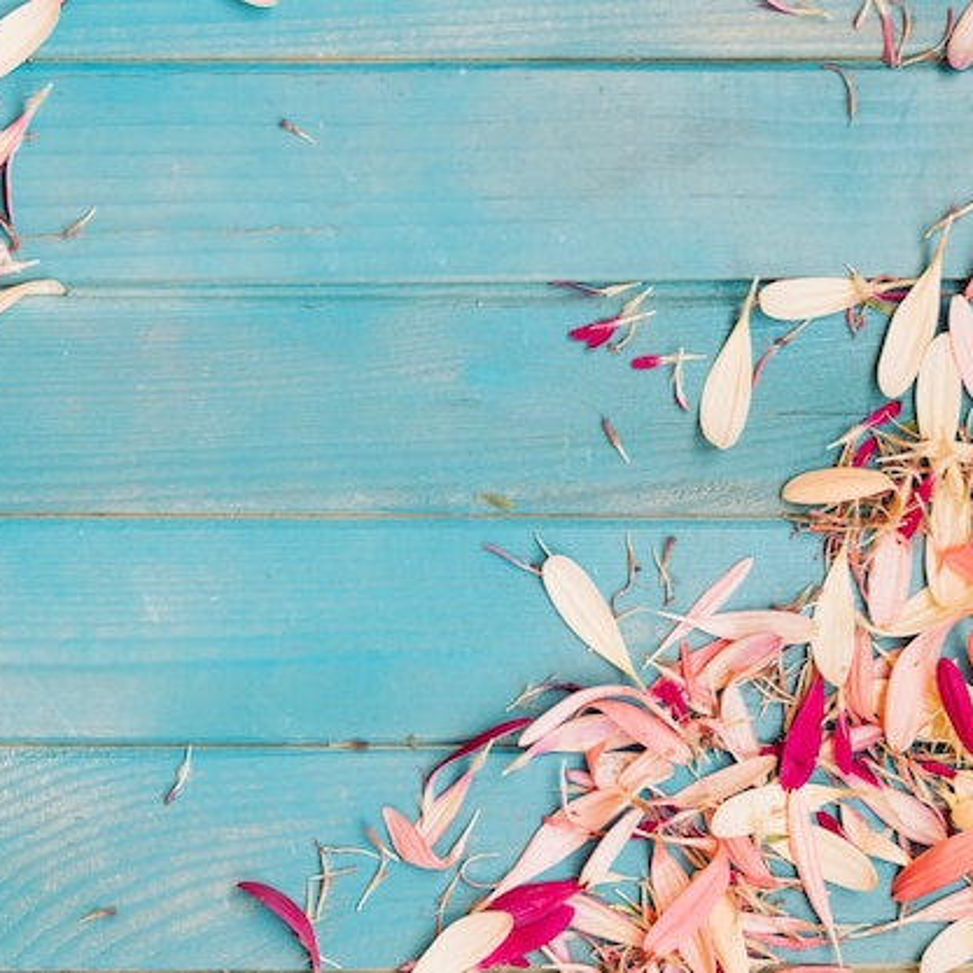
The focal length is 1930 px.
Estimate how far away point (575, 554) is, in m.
0.537
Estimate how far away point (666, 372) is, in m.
0.534
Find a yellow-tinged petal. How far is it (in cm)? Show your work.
Location: (729, 383)
Edges: (717, 446), (754, 281)
Apparent size = √((754 − 717)² + (446 − 281)²) = 169 px
True size ≈ 4.7 cm
Depth = focal length × true size ÷ apparent size = 1930 × 4.7 ÷ 169 = 53.7 cm
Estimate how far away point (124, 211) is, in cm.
53.0
